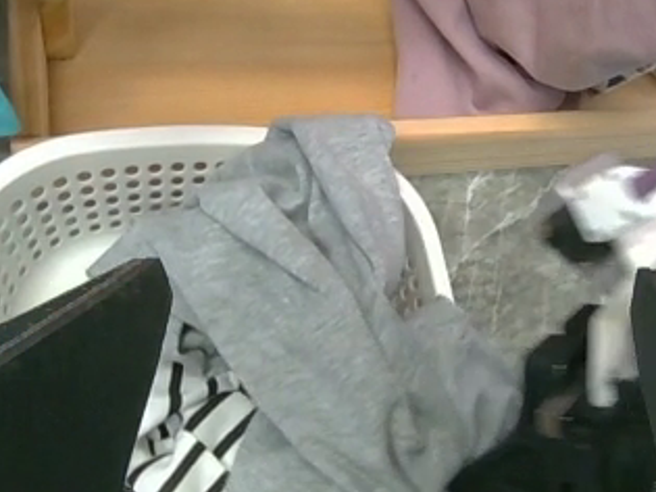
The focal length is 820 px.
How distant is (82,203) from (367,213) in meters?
0.160

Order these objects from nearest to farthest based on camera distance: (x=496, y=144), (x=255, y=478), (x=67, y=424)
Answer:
(x=67, y=424) < (x=255, y=478) < (x=496, y=144)

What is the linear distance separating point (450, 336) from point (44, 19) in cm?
29.8

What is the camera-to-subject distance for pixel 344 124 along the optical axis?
410 mm

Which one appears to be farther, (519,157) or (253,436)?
(519,157)

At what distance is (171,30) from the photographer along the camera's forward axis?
0.552 m

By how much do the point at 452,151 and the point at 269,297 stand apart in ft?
0.723

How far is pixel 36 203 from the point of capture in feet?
1.415

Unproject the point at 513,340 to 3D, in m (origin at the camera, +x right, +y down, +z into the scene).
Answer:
(0.120, 0.061, 0.518)

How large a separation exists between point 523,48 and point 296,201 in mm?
193

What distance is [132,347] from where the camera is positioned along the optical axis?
0.141 meters

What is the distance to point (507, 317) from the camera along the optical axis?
52.4 centimetres

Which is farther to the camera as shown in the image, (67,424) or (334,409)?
(334,409)

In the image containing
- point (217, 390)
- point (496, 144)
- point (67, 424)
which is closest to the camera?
point (67, 424)

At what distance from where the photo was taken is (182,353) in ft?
1.294

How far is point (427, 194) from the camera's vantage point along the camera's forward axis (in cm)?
54.8

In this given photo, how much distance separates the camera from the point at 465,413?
1.246 feet

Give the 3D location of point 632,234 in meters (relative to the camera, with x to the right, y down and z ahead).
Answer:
(0.097, -0.003, 0.251)

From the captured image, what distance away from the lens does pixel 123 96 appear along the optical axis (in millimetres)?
527

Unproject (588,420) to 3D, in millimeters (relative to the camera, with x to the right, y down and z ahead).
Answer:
(85, 56, 260)

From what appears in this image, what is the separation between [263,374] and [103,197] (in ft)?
0.536

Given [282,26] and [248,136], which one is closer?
[248,136]
